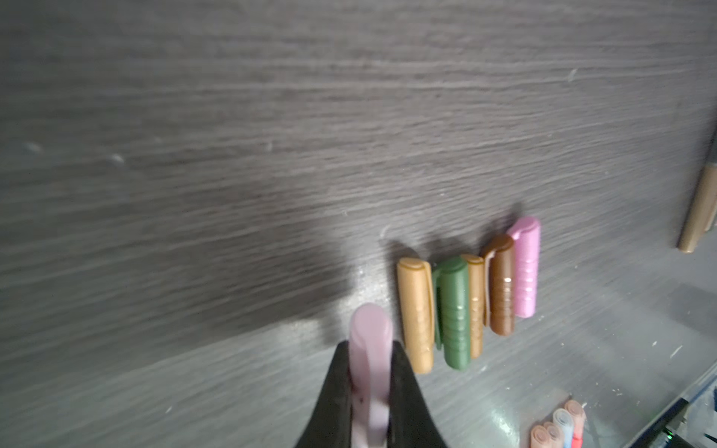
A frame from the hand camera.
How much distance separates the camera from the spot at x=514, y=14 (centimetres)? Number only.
9.9
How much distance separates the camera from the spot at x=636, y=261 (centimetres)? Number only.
21.6
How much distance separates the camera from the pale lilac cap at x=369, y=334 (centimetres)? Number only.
7.3
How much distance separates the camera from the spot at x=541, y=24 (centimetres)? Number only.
10.5
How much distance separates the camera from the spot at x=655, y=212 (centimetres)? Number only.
20.3
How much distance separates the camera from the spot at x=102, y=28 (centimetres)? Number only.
6.1
